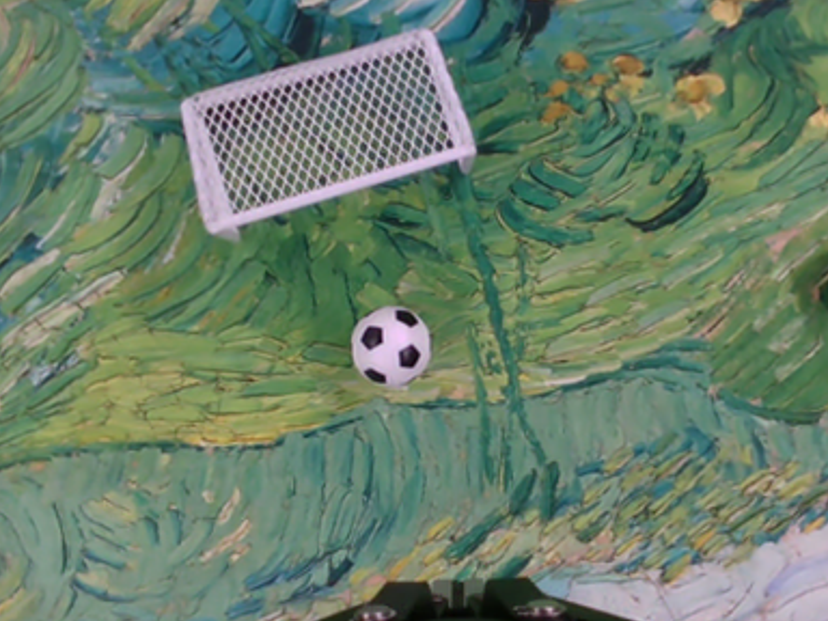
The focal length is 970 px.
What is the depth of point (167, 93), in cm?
44.4
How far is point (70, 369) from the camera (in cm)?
44.6
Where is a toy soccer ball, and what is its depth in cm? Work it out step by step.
Pixel: (393, 352)
Opposite edges: (362, 318), (419, 374)
Span in pixels = √((419 − 362)² + (374 − 318)²) = 80 px
Real span ≈ 3.4 cm
Depth = focal length × real span ÷ span in pixels = 970 × 3.4 ÷ 80 = 41.2 cm
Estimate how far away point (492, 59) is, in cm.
44.8
